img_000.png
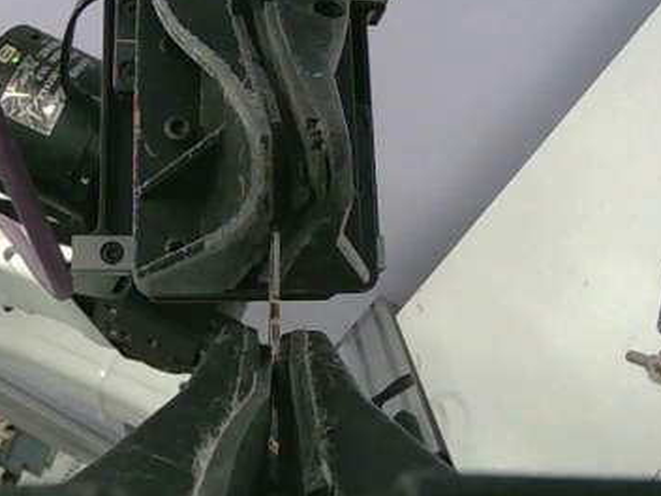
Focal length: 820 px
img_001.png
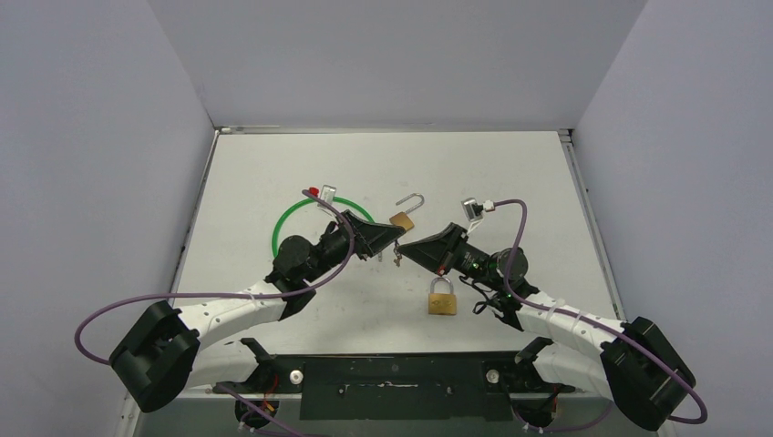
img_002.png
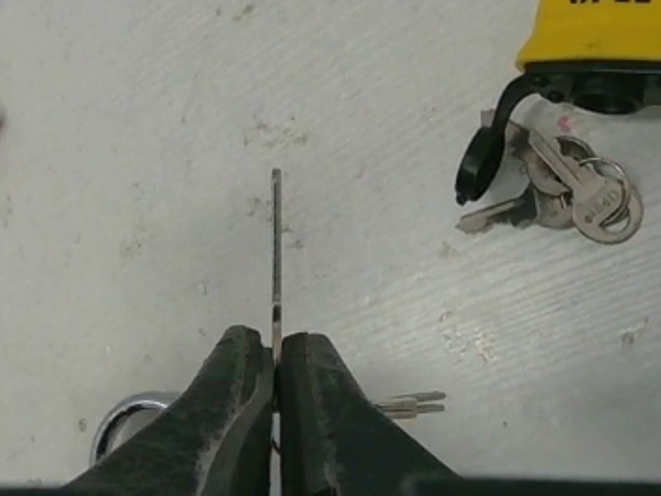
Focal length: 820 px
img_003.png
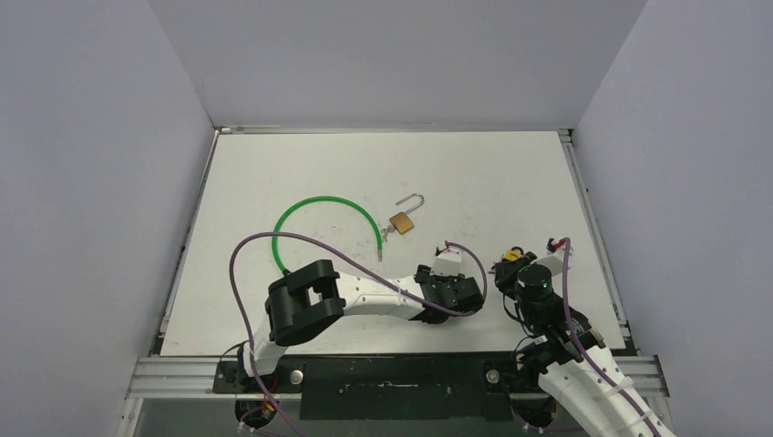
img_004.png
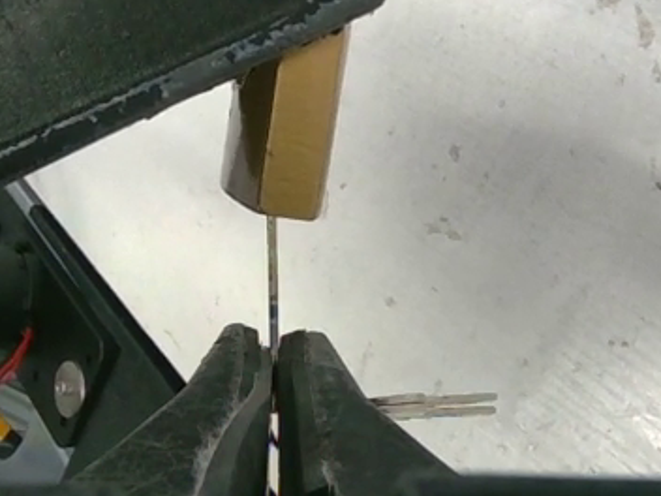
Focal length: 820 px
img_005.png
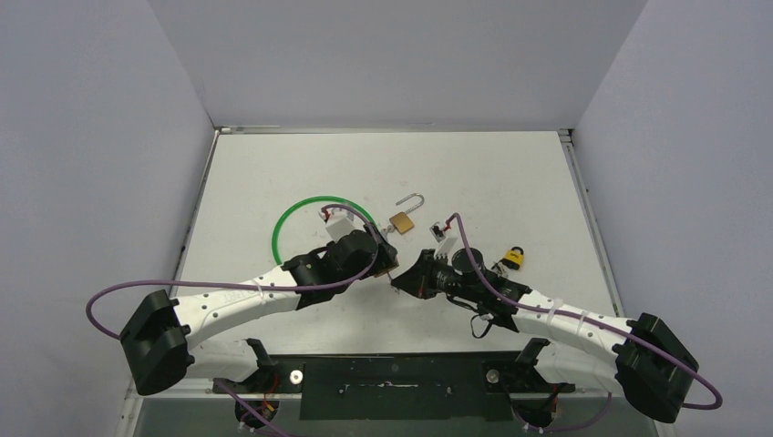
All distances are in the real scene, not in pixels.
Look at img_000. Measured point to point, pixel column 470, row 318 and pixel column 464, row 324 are 8 mm apart.
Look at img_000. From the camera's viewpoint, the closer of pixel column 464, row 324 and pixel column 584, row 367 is pixel column 584, row 367.
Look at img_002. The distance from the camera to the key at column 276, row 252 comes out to 295 mm.
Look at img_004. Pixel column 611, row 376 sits 236 mm from the camera.
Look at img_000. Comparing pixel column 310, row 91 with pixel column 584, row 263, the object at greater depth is pixel column 584, row 263.
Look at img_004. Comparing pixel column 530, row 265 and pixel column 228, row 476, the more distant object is pixel column 530, row 265.
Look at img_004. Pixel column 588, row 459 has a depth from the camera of 238 mm.
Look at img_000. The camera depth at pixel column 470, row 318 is 661 mm.
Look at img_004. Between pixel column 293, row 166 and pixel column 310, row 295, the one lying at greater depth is pixel column 310, row 295.
